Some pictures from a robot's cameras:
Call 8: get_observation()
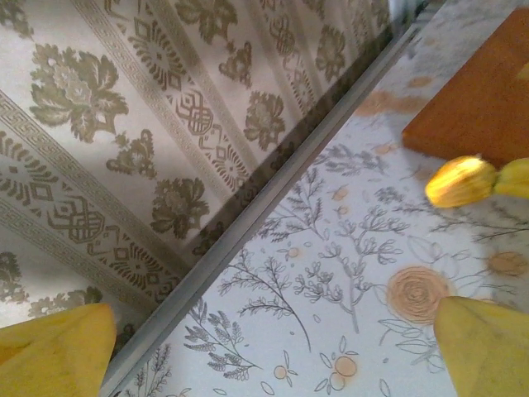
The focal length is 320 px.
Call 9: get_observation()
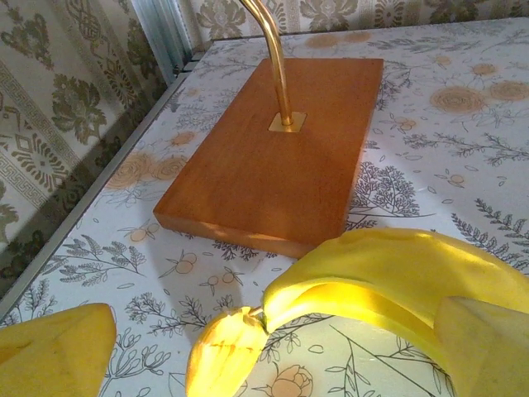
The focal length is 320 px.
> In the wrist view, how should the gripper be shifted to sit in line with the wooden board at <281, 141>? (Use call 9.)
0.008 m to the right, 0.007 m up
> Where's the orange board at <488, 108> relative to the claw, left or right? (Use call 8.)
right
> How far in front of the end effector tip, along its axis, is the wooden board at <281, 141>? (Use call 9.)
0.162 m
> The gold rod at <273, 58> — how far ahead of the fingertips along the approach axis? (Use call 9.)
0.161 m
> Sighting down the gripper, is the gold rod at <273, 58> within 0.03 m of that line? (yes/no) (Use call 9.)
no
